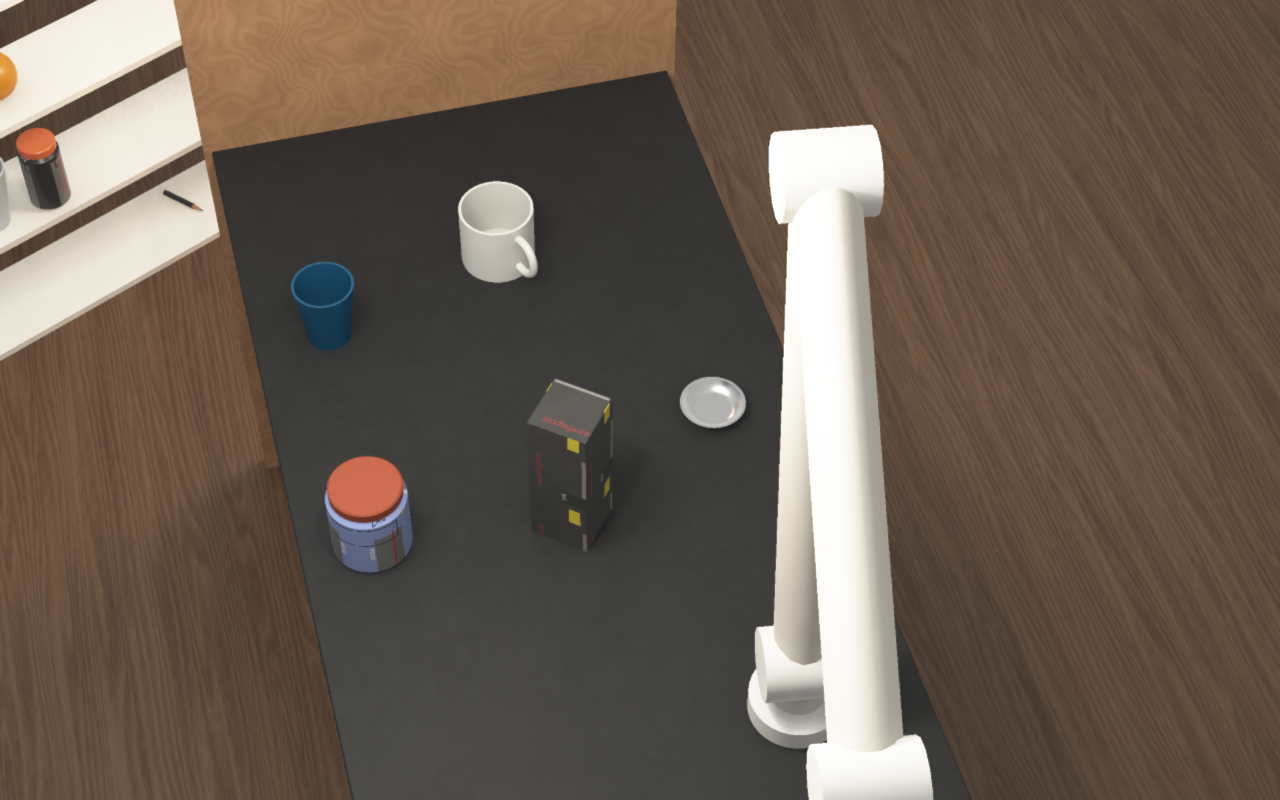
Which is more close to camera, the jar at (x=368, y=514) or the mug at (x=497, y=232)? the jar
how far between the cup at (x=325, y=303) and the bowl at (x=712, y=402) 0.48 meters
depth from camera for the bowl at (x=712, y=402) 2.56 meters
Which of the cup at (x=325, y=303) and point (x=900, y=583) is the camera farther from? point (x=900, y=583)
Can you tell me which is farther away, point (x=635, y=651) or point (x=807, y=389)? point (x=635, y=651)
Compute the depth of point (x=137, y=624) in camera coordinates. 3.16 meters
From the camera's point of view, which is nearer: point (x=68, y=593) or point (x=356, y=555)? point (x=356, y=555)
